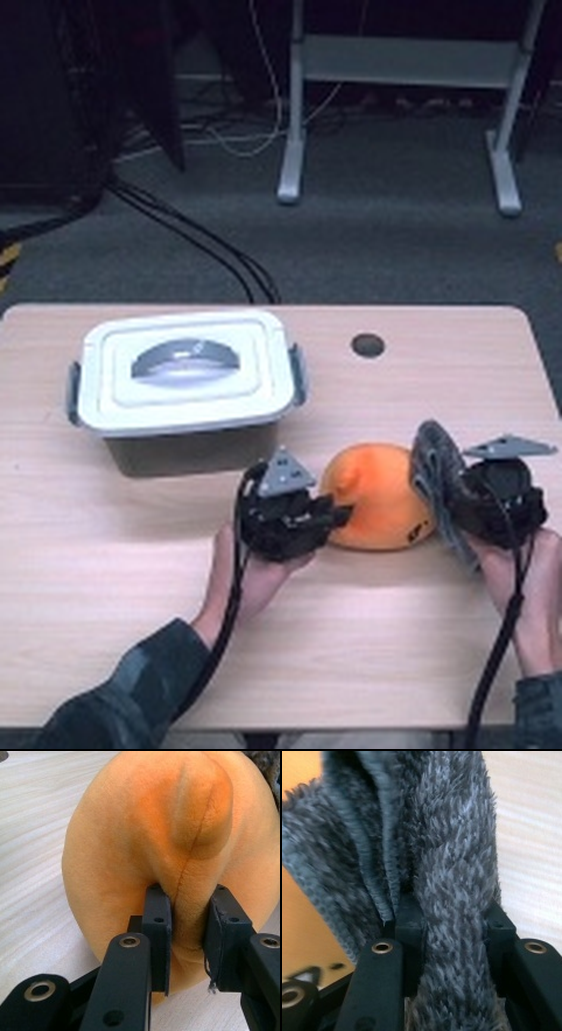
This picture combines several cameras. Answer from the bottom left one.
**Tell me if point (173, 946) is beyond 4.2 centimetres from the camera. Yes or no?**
Yes.

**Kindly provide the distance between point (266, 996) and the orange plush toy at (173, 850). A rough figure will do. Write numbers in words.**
Five centimetres.

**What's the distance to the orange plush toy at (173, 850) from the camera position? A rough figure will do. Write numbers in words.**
Nine centimetres.

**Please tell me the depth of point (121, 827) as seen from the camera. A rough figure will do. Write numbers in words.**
Nine centimetres.

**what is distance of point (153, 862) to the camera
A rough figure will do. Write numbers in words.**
Nine centimetres.

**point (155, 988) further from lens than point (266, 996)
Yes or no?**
Yes.

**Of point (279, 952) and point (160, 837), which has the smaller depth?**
Point (279, 952).

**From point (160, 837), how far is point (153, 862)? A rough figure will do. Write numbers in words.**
One centimetre.

